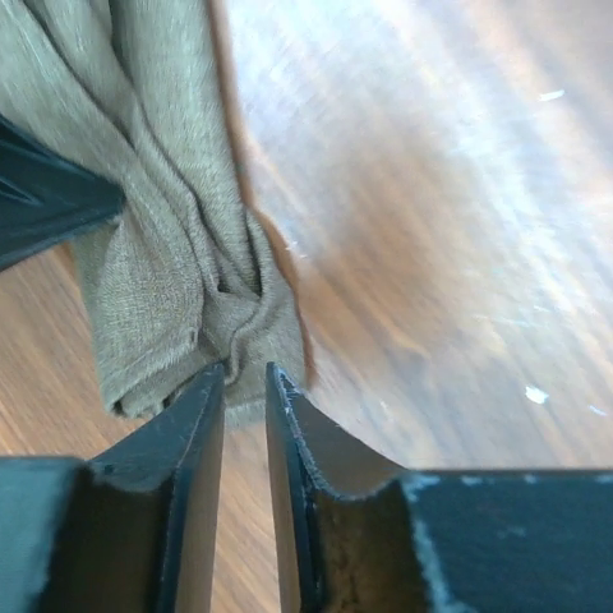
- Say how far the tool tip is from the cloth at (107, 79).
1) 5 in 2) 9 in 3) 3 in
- 1)
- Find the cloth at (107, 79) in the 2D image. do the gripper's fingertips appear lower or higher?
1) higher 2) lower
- 2)
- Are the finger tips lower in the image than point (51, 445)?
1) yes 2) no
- 2)
